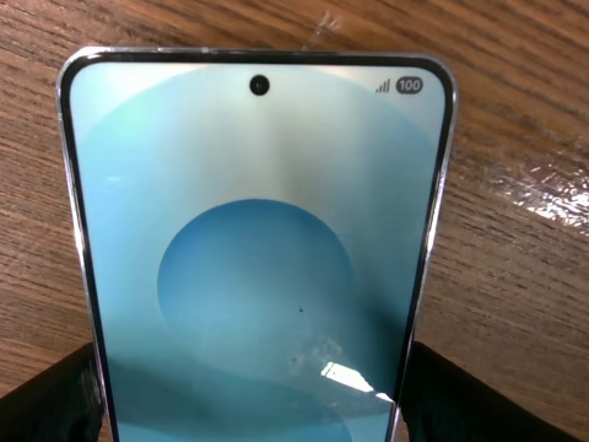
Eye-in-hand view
Q1. what is distance of the point at [5, 75] to the camera
Options: 71 mm | 168 mm | 46 mm | 109 mm
A1. 71 mm

Q2. For the point at [455, 205] and the point at [314, 89], which is farther from the camera?
Options: the point at [314, 89] | the point at [455, 205]
A2. the point at [455, 205]

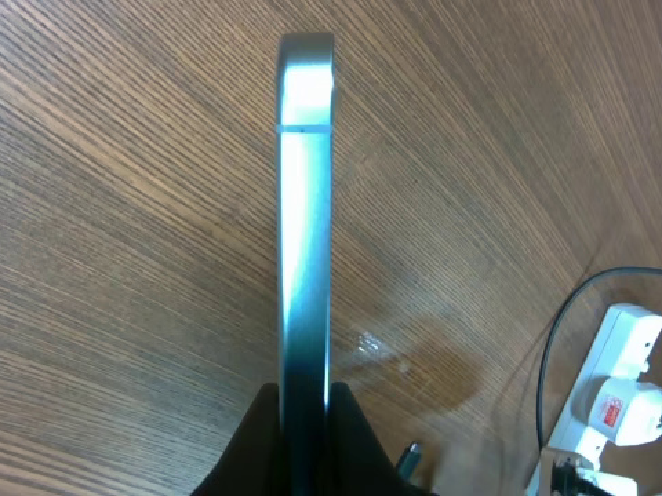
Q3. what is distance of the point at [322, 460] to the camera
Options: 123 mm | 49 mm | 77 mm
A3. 77 mm

Q4. For the point at [295, 53] and the point at [225, 94], which is farther from the camera?
Options: the point at [225, 94] | the point at [295, 53]
A4. the point at [225, 94]

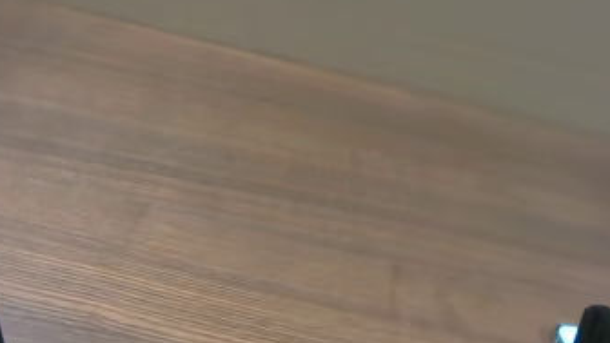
Q5. what is distance of the point at [581, 71] to the camera
Options: 1046 mm | 366 mm | 1769 mm | 619 mm
A5. 619 mm

Q6. For the point at [39, 149] and the point at [8, 291], which is farther from the camera?
Options: the point at [8, 291] | the point at [39, 149]
A6. the point at [39, 149]

